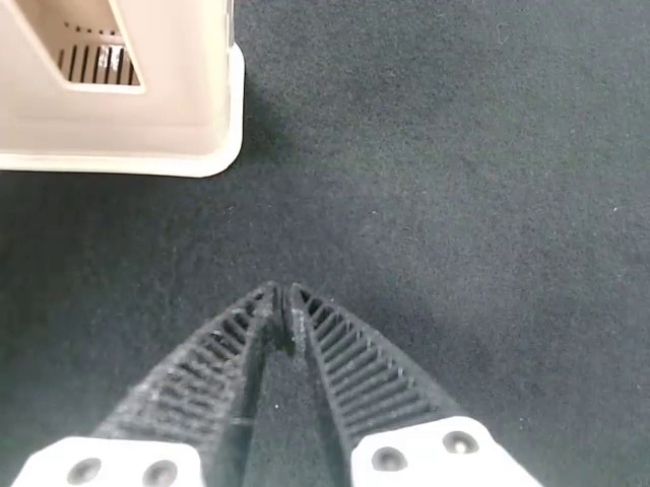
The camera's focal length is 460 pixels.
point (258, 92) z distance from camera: 20 cm
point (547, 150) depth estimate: 21 cm
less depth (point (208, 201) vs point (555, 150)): Point (208, 201)
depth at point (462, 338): 18 cm
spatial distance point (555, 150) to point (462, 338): 10 cm
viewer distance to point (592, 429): 17 cm
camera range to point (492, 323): 18 cm
